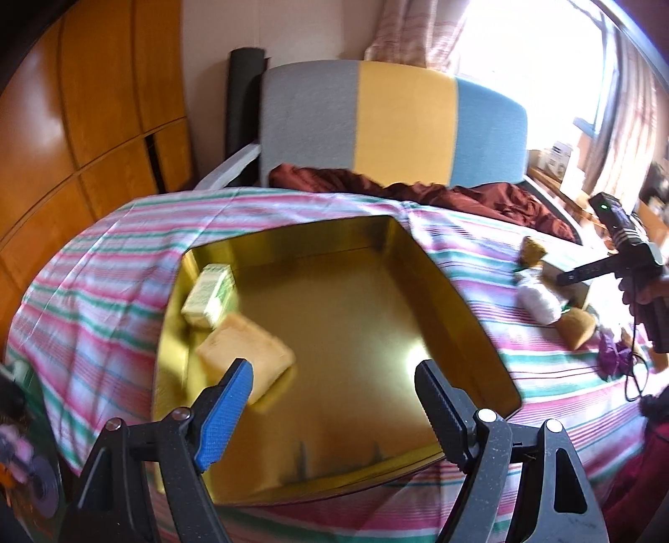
### What's the distance from my viewpoint to the point at (319, 254) (mm)?
345

### How far off is the point at (309, 102) from whoever took this picture (mm)?
770

### How far is the point at (333, 206) to the small green-and-cream box at (209, 295) (mm)?
279

### depth check: the gold tin tray at (469, 317) beyond the small green-and-cream box at (209, 295)? Write 1 for yes and 0 for no.
0

### Depth to the point at (243, 328), please. (Unit: mm)
220

### how much deeper in the frame is the point at (333, 206) than the point at (521, 304)
(Unit: mm)
151

### is the point at (179, 447) further away than 120 mm from cam
Write 1 for yes and 0 for no.
0

